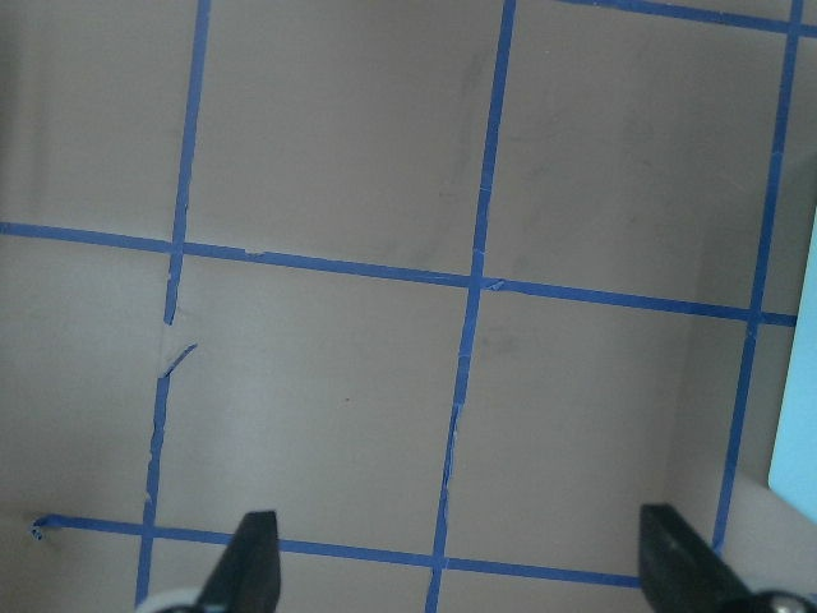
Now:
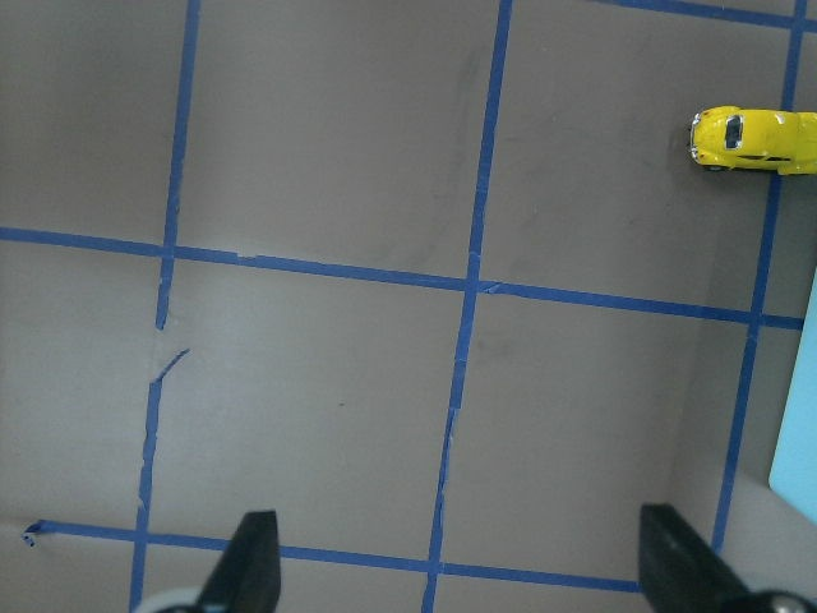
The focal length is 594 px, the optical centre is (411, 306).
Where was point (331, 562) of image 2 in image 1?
[335, 556]
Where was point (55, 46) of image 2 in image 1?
[68, 46]
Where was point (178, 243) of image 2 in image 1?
[186, 239]
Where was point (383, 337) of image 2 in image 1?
[388, 333]
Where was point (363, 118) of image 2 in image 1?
[369, 118]
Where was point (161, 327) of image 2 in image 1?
[169, 322]
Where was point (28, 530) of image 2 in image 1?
[36, 524]
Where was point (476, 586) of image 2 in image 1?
[479, 581]
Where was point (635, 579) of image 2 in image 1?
[635, 575]
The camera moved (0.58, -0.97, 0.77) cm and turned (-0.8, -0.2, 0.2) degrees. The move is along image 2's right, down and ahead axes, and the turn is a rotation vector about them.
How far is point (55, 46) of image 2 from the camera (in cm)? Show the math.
Match in image 1: (68, 46)
Lens distortion: small
With the camera's turn undone = (68, 46) rotated by (0.8, 0.2, -0.2) degrees = (68, 38)
Parallax in x = 68 - 55 = 13 px
Pixels from centre = 68 - 411 = -343 px
Depth = (focal length * move right - pixels from centre * move ahead) / parallax = (594 * 0.58 - (-343) * 0.77) / 13 = (344.52 - (-264.11)) / 13 = 608.63 / 13 = 46.8 cm
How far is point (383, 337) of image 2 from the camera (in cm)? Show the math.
Match in image 1: (388, 333)
Lens distortion: small
With the camera's turn undone = (388, 333) rotated by (0.8, 0.2, -0.2) degrees = (390, 325)
Parallax in y = 325 - 337 = -12 px
Pixels from centre = 325 - 306 = 19 px
Depth = (focal length * move down - pixels from centre * move ahead) / parallax = (594 * (-0.97) - 19 * 0.77) / (-12) = (-576.18 - 14.63) / (-12) = -590.81 / (-12) = 49.2 cm
